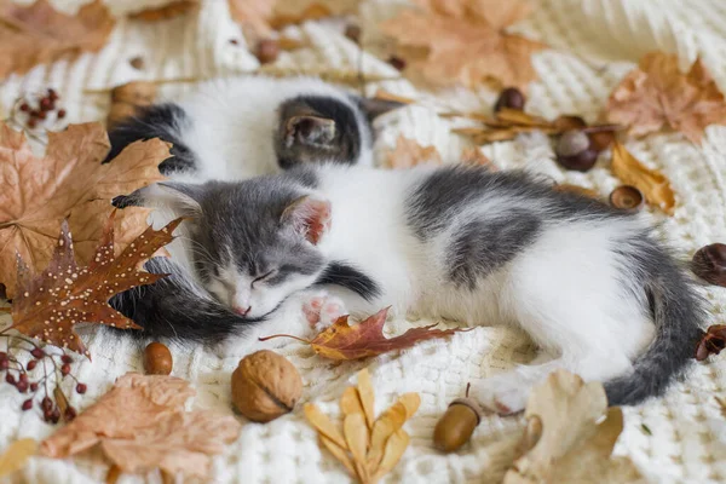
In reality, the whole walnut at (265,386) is 3.5 cm wide.
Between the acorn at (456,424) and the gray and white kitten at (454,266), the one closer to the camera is the acorn.
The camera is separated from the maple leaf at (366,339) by 63.1 cm.
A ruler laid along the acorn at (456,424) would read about 2.9 cm.
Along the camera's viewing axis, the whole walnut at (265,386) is 59.4 cm out.
